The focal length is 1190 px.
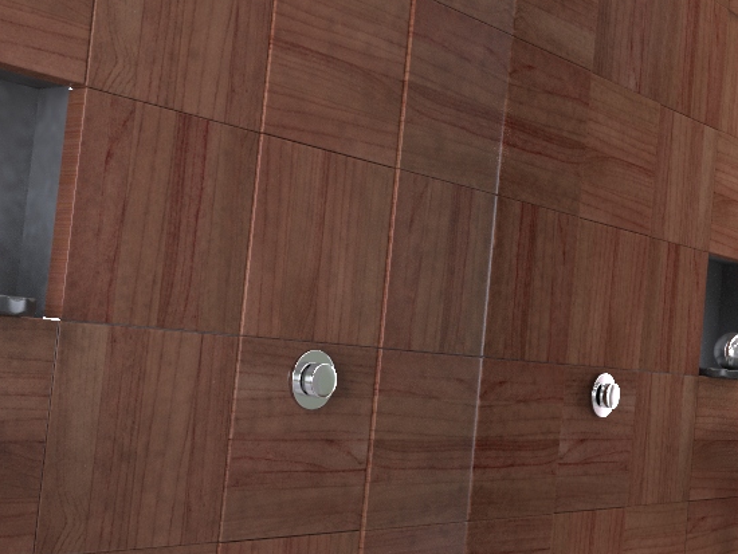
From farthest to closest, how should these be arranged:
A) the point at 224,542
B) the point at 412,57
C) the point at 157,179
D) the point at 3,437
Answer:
1. the point at 412,57
2. the point at 224,542
3. the point at 157,179
4. the point at 3,437

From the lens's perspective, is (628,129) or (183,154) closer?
(183,154)

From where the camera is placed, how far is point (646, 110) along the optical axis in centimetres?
211

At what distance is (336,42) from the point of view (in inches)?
78.1

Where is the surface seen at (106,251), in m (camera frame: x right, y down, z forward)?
(-0.36, -0.04, 1.68)

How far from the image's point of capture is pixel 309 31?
1.94m

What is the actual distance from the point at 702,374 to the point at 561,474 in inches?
13.1

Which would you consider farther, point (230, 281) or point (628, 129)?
point (628, 129)

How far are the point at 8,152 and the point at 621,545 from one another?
46.9 inches

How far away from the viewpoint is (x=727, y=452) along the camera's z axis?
1935 mm

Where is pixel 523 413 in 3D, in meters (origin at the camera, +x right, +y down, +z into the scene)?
(0.29, 0.26, 2.22)

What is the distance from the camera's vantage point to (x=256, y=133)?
187cm

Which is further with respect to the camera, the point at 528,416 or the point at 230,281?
the point at 528,416

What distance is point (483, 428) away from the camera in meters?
2.28

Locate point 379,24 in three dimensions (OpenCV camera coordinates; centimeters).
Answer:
(2, -44, 206)

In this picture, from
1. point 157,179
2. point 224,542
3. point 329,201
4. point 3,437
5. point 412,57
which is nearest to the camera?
point 3,437

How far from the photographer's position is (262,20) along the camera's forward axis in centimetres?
187

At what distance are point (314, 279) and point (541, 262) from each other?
0.49 meters

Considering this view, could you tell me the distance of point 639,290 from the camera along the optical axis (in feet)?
6.83

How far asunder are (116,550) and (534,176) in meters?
1.05

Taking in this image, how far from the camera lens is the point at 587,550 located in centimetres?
210

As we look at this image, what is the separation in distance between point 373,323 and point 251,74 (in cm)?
49

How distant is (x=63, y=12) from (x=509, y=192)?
977 mm
